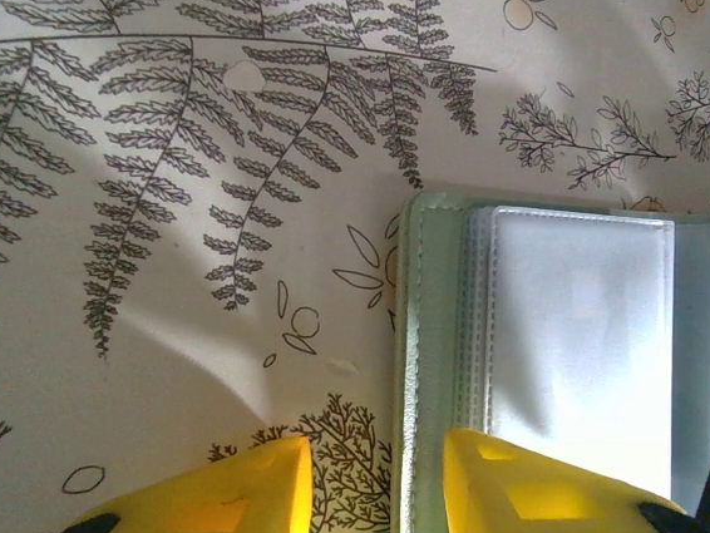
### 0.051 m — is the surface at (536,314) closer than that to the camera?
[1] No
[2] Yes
1

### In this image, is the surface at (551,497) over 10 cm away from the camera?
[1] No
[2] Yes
1

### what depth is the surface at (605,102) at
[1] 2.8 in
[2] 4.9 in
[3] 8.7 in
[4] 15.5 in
2

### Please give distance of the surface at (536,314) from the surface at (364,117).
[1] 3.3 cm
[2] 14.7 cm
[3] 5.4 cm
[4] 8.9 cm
3

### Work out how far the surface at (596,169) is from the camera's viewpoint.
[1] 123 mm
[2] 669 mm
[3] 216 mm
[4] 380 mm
1

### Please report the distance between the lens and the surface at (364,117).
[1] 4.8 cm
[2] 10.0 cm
2

